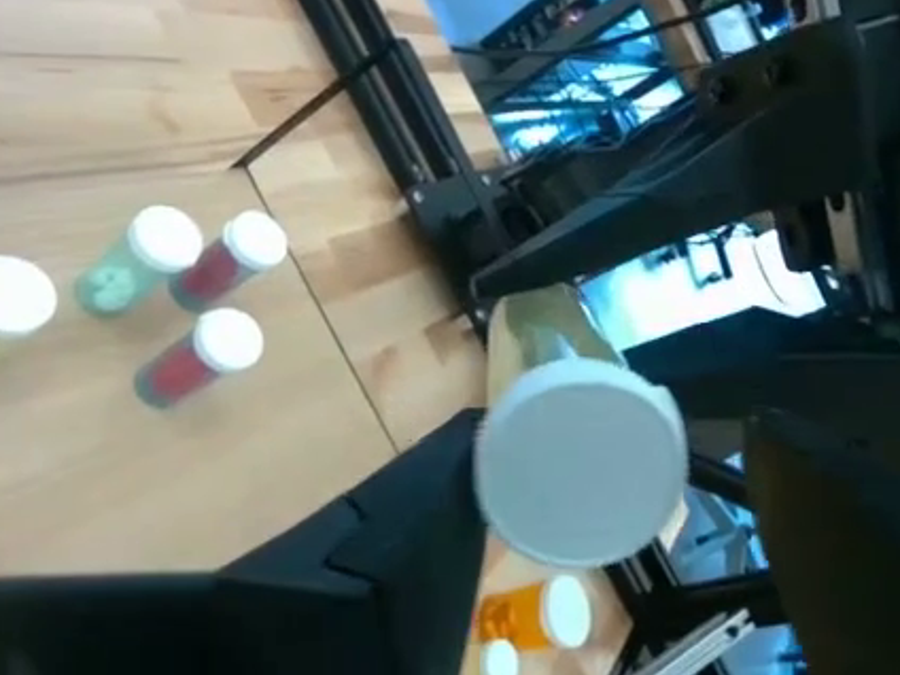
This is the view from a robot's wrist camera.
**Question:** If this photo were rotated 90 degrees clockwise, would the white-capped yellow bottle at <3, 291> be below or above the white cap at <582, 453>?
**Answer:** above

**Question:** To blur out the white-capped yellow bottle at <3, 291> for privacy, which half of the image should I blur, right or left?
**Answer:** left

